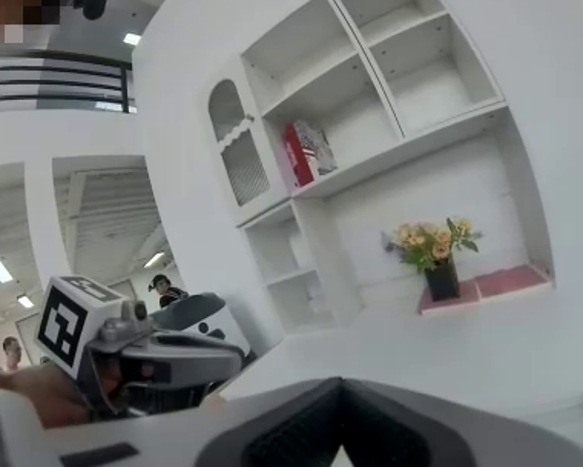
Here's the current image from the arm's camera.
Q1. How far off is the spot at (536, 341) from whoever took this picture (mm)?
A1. 260 mm.

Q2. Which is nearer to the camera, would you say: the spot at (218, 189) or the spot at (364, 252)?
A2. The spot at (364, 252).

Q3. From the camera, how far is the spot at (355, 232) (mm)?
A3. 947 mm.

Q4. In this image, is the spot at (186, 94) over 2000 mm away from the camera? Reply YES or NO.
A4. NO.

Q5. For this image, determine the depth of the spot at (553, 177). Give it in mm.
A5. 351 mm.

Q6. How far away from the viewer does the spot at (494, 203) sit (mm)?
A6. 611 mm.

